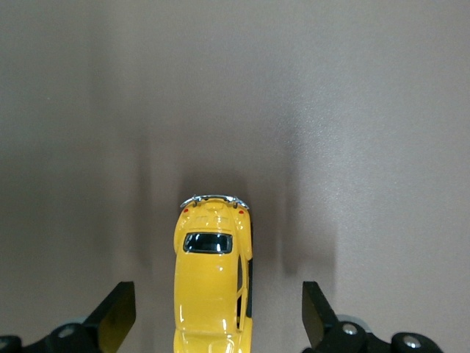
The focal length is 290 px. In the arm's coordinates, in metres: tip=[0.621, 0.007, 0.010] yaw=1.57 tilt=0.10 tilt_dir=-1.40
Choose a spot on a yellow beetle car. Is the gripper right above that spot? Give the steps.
Yellow beetle car: pixel (213, 232)
Where the gripper would land: (219, 287)
Offset right in the picture ≈ 0.000 m
Offset up in the picture ≈ 0.036 m
Picture right, in the arm's axes = (cos(yaw), sin(yaw)) = (cos(1.57), sin(1.57)) = (0.001, 1.000)
Picture up, in the arm's axes = (-sin(yaw), cos(yaw)) = (-1.000, 0.001)
Move = offset right × picture right + offset up × picture up = 0.000 × (0.001, 1.000) + 0.036 × (-1.000, 0.001) = (-0.036, 0.000) m
Target = tip + move = (0.621, 0.007) + (-0.036, 0.000) = (0.585, 0.007) m
Distance to move = √((-0.036)² + 0.000²) = 0.036 m
Lined up (within 0.02 m)? 0.036 ≥ 0.02, so no
